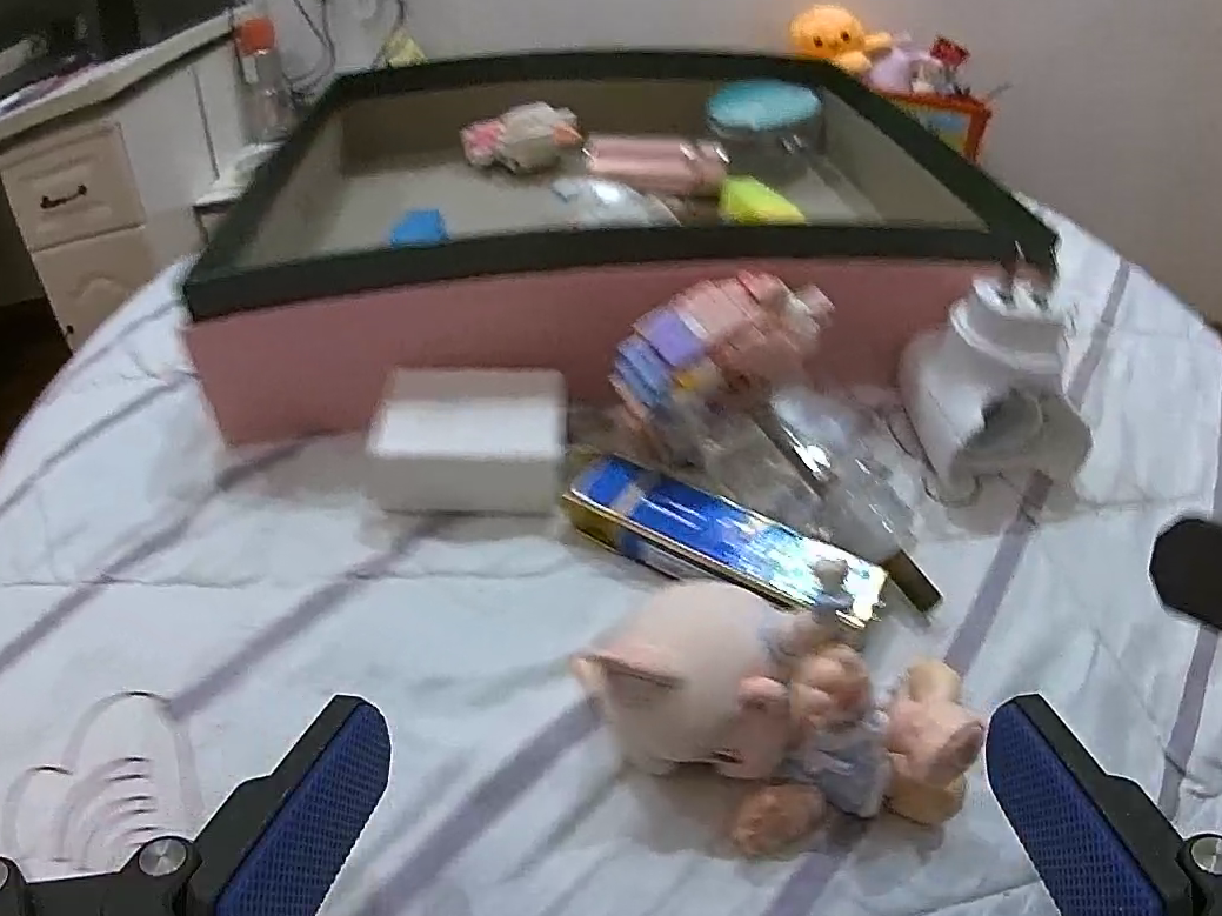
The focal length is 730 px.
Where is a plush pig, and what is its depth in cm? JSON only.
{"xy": [700, 696], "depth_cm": 12.3}
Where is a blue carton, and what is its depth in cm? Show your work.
Pixel: (723, 543)
Edges: (569, 484), (878, 612)
Size in the image = sqrt((878 - 569)^2 + (612 - 484)^2) = 334 px
Real size ≈ 8.1 cm
Depth = focal length * real size / size in the image = 730 * 8.1 / 334 = 17.7 cm
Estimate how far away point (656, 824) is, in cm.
13.2
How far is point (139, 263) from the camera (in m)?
0.889
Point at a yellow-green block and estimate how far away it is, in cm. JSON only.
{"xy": [759, 199], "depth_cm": 28.5}
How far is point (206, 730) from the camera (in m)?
0.132
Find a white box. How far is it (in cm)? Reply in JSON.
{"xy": [471, 438], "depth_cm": 17.9}
